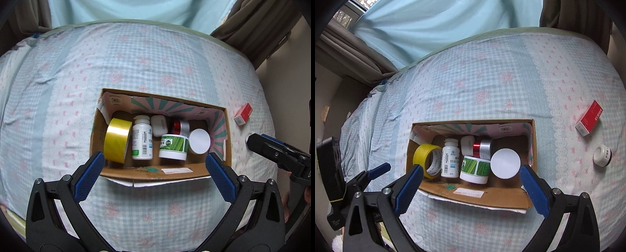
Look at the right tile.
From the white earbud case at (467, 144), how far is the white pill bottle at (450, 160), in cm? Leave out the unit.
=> 6.5
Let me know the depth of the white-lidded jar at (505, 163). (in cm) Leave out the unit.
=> 25.0
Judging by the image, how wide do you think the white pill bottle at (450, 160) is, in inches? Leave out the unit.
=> 1.9
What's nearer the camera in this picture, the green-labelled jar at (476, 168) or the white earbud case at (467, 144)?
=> green-labelled jar
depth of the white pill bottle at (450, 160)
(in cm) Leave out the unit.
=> 30.2
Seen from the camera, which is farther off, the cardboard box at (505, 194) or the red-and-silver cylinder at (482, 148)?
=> red-and-silver cylinder
